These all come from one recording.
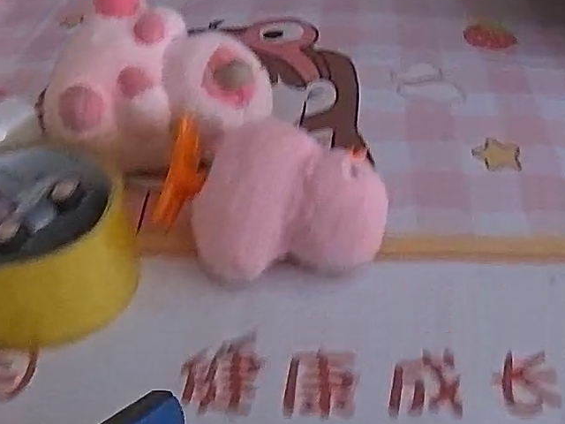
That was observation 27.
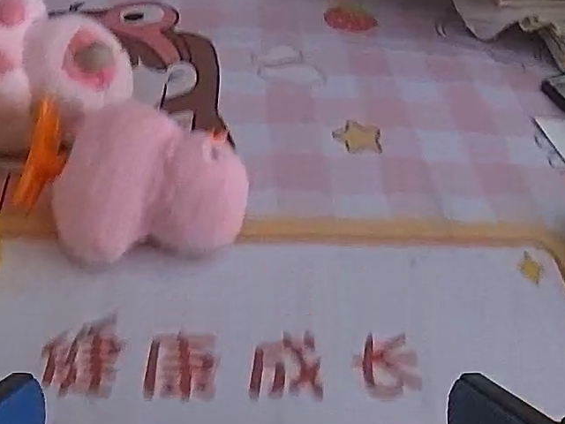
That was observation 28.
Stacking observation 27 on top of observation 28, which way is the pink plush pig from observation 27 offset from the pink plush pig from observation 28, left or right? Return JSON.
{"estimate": "right"}
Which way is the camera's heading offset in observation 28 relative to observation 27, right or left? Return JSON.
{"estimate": "right"}
